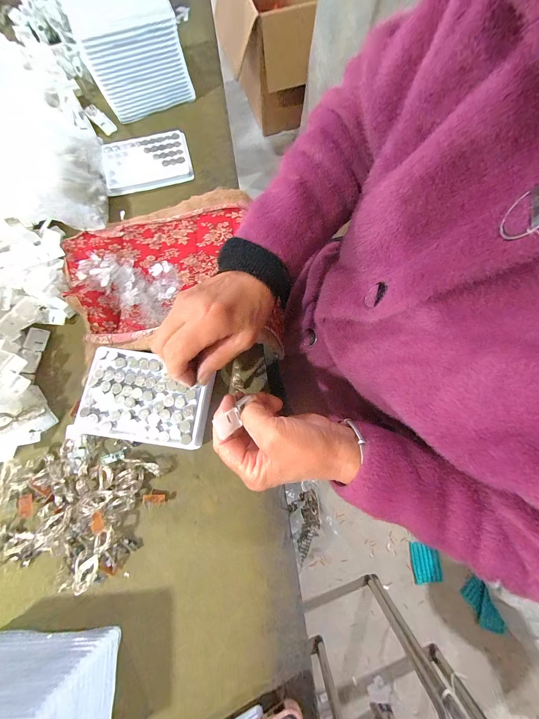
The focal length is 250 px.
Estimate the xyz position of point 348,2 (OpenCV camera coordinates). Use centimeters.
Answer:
(28.1, -126.9, 90.2)

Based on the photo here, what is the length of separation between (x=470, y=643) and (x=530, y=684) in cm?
21.6

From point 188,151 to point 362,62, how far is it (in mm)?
267

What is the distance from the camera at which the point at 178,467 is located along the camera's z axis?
0.968 ft

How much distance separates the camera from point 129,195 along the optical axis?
0.38 metres

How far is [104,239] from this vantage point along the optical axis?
349 mm

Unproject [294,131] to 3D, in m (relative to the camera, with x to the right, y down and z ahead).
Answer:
(0.144, -1.304, 1.451)

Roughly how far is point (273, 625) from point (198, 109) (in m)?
0.71

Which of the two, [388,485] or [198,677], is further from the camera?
[198,677]

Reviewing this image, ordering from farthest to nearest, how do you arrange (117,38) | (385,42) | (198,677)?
(117,38)
(198,677)
(385,42)

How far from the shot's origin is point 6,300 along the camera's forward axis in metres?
0.32

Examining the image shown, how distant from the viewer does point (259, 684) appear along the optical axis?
251mm

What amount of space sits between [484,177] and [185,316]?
0.739 feet

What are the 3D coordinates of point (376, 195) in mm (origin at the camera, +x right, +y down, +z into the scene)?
(97, -150, 232)

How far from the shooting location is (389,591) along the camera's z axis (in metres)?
0.89

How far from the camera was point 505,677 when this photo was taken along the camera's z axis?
855 millimetres

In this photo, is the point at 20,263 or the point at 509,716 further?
the point at 509,716

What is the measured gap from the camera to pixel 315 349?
382mm

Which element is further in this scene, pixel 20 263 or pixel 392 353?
pixel 20 263

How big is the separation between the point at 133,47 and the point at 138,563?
2.102 feet

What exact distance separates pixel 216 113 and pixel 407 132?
36.9cm

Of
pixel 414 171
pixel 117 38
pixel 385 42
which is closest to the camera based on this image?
pixel 414 171

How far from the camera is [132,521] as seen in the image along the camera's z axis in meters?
0.28
